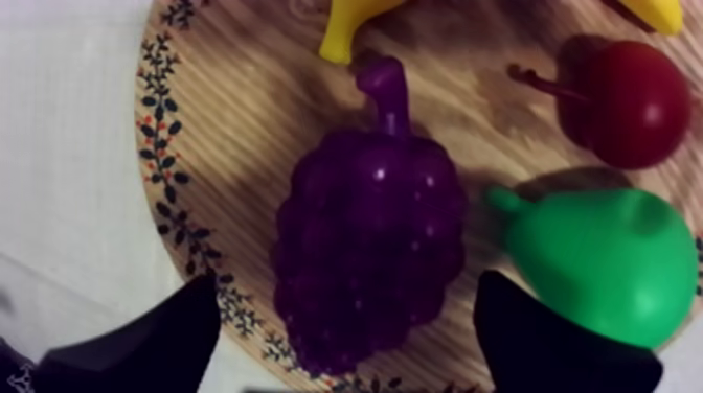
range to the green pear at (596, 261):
114 mm
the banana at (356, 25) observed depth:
139 mm
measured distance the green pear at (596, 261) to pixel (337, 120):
110 mm
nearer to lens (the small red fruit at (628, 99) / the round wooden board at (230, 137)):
the small red fruit
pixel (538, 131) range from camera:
152 mm
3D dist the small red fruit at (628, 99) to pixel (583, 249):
52 mm
